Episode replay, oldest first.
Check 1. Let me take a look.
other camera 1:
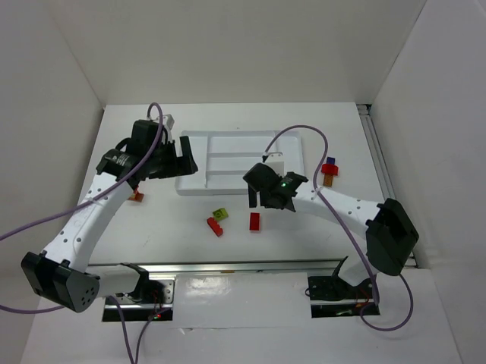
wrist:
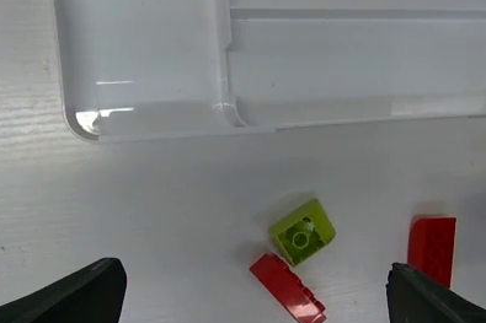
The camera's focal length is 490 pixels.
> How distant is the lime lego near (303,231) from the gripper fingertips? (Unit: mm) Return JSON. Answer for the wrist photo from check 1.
{"answer_mm": 225}
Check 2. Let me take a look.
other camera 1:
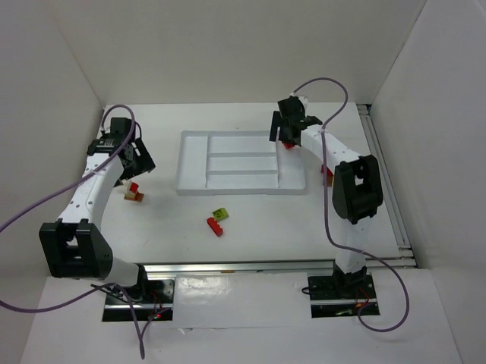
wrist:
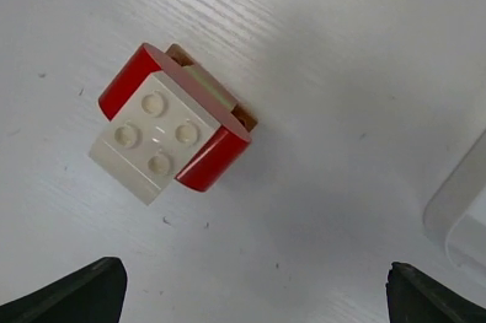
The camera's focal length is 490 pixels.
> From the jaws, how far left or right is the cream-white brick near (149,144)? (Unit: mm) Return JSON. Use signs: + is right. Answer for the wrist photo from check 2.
{"right_mm": -40}
